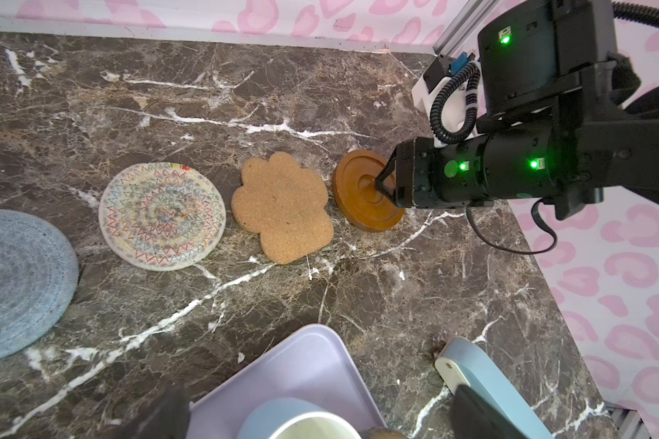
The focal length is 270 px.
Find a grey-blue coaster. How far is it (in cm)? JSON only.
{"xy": [0, 288], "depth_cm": 20.4}
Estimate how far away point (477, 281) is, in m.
0.410
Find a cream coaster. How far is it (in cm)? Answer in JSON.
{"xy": [161, 216], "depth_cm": 26.0}
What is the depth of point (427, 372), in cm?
33.3
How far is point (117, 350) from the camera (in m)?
0.225
